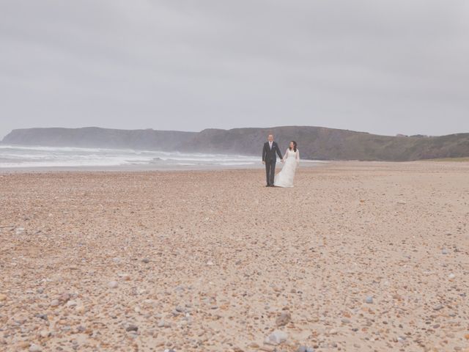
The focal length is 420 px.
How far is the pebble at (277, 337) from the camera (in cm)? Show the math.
Edge pixels: (266, 337), (287, 337)
True size ~ 17.7 cm
Size in pixels = 287 - 266 = 21 px
Depth = focal length * true size / size in pixels = 420 * 17.7 / 21 = 354.0 cm
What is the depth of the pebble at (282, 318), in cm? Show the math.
Edge pixels: (276, 319), (291, 319)
True size ~ 13.2 cm
Size in pixels = 291 - 276 = 15 px
Depth = focal length * true size / size in pixels = 420 * 13.2 / 15 = 369.6 cm
